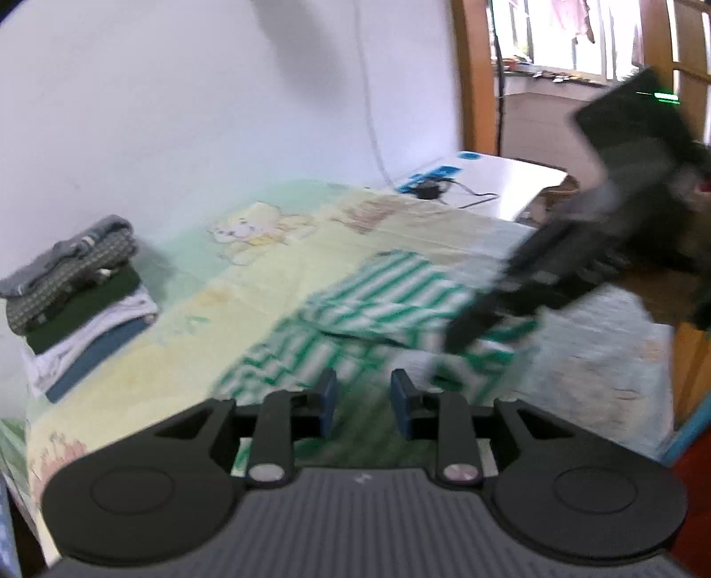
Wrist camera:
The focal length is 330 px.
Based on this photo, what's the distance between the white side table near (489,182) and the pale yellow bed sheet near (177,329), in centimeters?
93.4 centimeters.
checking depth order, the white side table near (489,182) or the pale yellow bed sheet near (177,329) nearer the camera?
The pale yellow bed sheet.
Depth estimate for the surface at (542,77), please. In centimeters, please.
174.6 centimeters.
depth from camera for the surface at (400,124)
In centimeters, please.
99.9 centimeters.
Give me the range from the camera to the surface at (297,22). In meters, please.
0.591 meters.
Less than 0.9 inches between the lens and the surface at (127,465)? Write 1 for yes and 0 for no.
0
